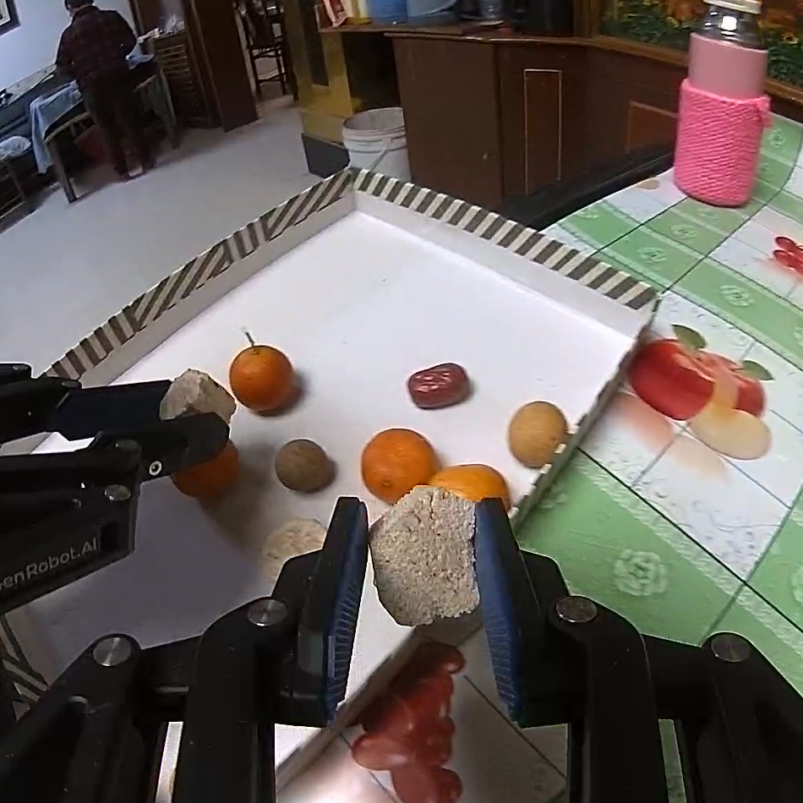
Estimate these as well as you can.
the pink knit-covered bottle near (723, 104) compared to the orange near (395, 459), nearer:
the orange
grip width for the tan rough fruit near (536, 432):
0.023 m
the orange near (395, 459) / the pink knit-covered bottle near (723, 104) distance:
0.368 m
